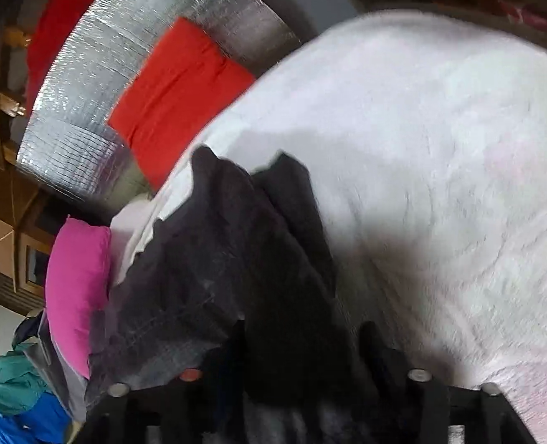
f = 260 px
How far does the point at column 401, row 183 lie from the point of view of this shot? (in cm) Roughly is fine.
14
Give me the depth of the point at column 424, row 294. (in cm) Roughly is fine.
11
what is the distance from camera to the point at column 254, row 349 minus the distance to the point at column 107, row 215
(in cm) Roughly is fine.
-82
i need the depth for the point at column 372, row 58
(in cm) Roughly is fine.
23
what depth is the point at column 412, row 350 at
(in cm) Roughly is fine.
10
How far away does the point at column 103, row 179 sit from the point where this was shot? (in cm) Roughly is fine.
83
